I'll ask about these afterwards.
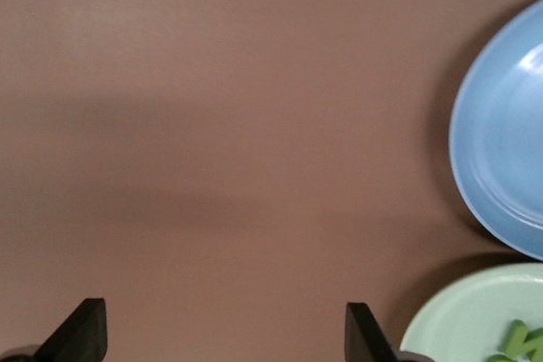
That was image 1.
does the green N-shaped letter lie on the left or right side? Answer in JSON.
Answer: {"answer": "right"}
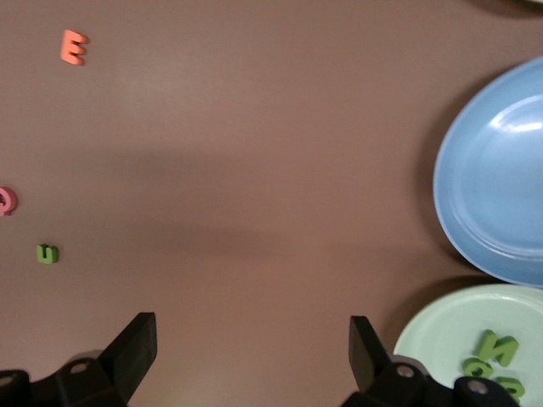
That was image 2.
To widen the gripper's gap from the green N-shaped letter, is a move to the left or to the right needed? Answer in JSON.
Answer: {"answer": "left"}
